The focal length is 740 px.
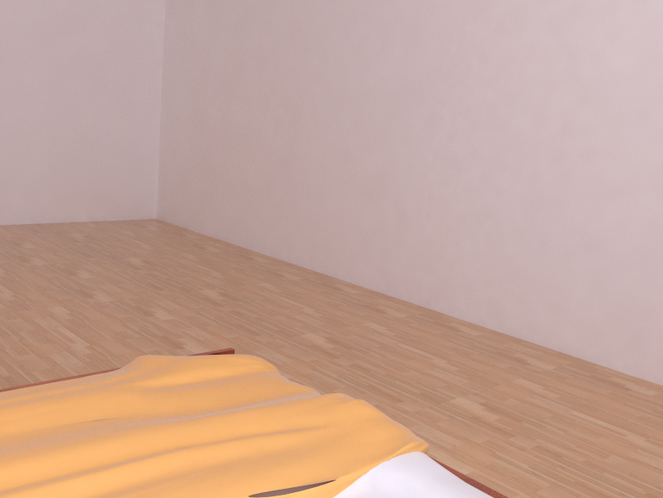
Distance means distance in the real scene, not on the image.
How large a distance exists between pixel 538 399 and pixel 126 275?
227 centimetres

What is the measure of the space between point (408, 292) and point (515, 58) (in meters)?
1.28

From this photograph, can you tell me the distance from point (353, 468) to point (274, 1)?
3.76 metres

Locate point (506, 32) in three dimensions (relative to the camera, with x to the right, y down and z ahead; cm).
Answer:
(78, -97, 331)

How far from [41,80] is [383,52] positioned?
2.52m

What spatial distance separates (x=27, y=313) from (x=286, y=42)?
2.27 meters

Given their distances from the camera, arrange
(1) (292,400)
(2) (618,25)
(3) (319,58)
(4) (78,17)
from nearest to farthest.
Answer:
1. (1) (292,400)
2. (2) (618,25)
3. (3) (319,58)
4. (4) (78,17)

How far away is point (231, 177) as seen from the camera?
16.4 feet

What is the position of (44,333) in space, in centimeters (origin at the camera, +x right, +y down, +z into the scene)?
(-112, 33, 288)

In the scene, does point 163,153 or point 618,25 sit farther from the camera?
point 163,153

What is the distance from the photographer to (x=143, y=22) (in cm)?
541

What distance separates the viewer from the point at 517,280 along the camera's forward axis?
11.0ft

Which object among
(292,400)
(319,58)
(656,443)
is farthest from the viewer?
(319,58)

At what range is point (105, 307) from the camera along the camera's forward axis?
10.8 feet

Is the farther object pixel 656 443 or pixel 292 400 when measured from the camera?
pixel 656 443

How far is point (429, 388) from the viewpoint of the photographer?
8.68 ft

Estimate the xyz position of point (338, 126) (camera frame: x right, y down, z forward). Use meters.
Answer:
(0.04, -0.69, 4.17)

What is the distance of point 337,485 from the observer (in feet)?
4.17

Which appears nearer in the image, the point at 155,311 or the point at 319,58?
the point at 155,311

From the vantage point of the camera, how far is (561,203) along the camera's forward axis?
3.16 metres

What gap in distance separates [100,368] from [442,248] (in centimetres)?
179

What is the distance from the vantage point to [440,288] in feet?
12.1

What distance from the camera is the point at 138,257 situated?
436 cm
